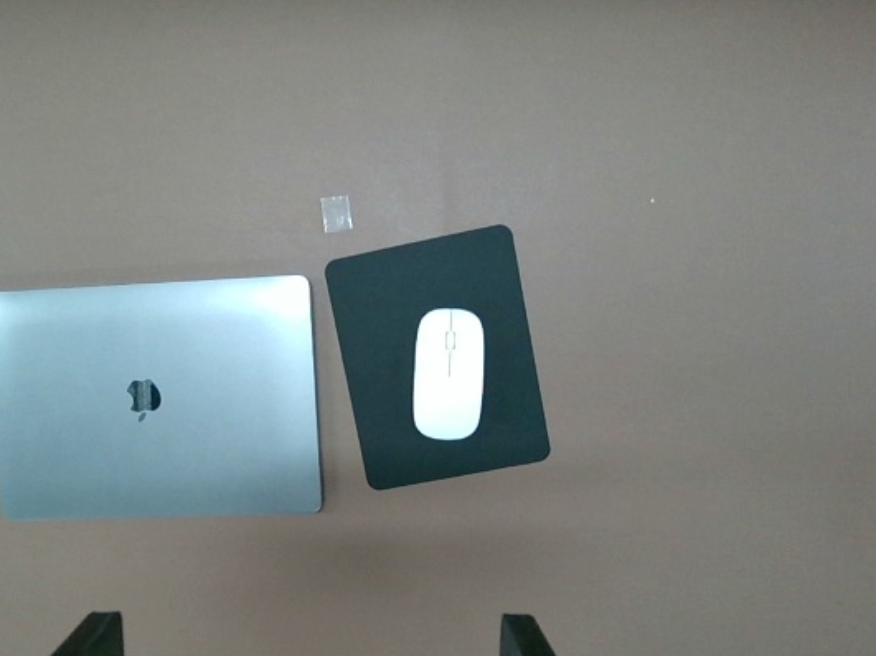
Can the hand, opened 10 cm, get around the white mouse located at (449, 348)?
Yes.
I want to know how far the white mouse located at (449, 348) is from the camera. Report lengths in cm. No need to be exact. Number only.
55
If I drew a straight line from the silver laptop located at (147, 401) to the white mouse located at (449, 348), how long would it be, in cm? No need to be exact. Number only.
27
